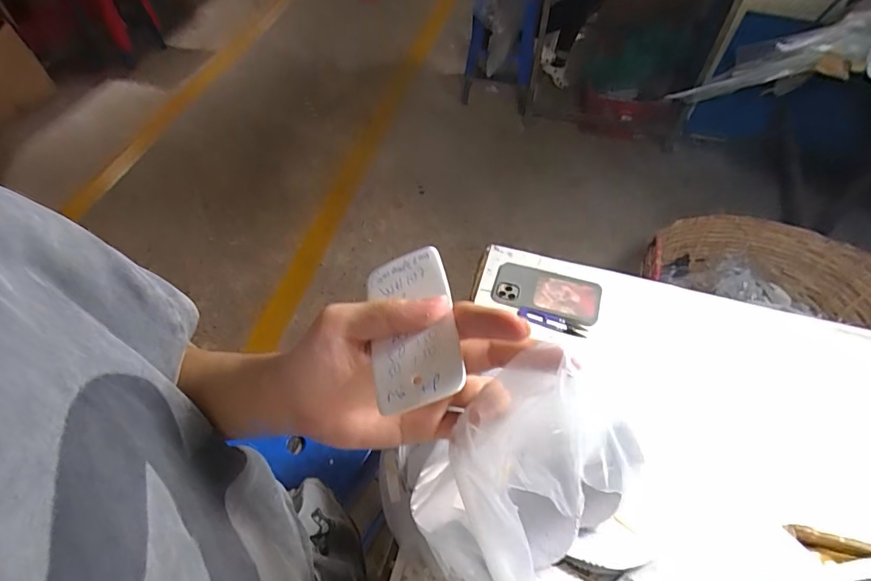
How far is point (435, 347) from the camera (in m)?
0.26
